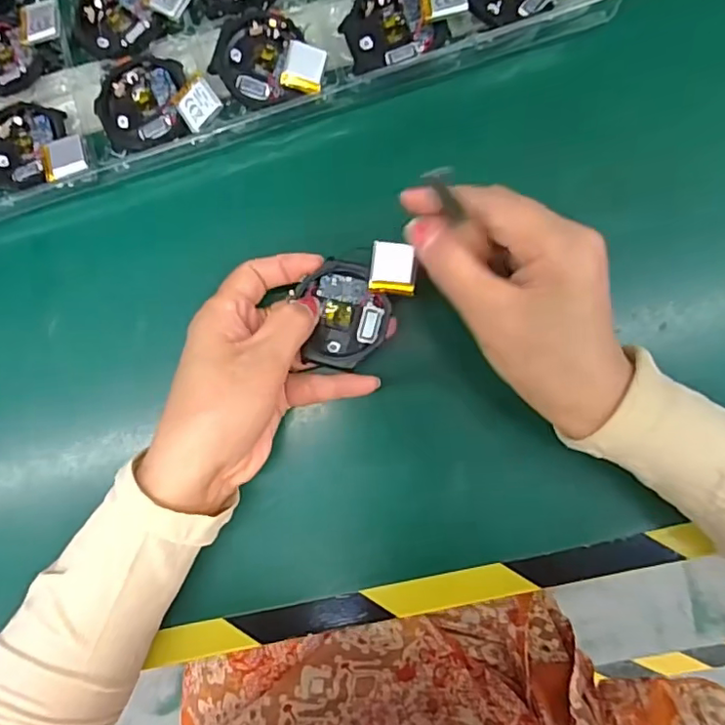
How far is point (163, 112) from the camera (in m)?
0.289
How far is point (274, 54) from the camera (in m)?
0.288
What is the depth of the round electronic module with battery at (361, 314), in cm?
26.9
